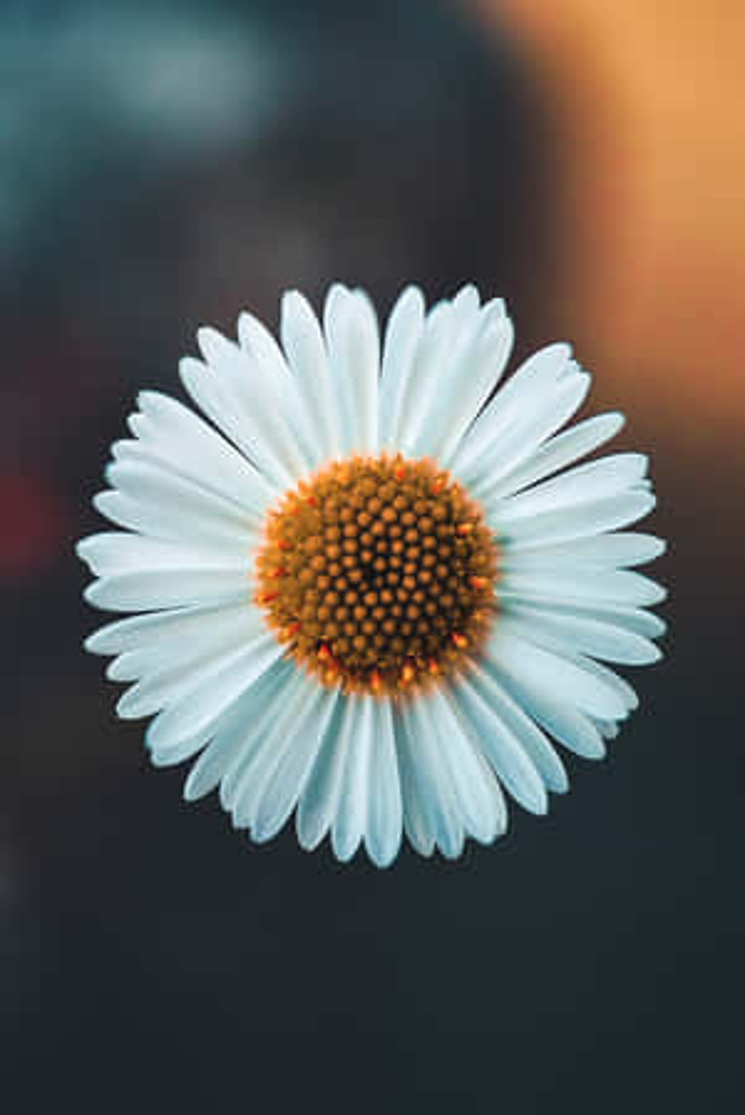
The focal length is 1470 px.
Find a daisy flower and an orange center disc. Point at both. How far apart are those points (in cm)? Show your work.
Daisy flower: pixel (376, 574), depth ≈ 5.8 cm
Orange center disc: pixel (378, 574), depth ≈ 5.8 cm
Difference in the image plane ≈ 0.0 cm
Depth difference = 5.8 − 5.8 = 0.0 cm
Distance = √(difference in the image plane² + depth difference²) = √(0.0² + 0.0²) = 0.0 cm
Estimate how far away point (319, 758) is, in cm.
6.0
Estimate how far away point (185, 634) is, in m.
0.058
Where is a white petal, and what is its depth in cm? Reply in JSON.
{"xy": [311, 373], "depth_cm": 5.7}
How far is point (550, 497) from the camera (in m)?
0.058
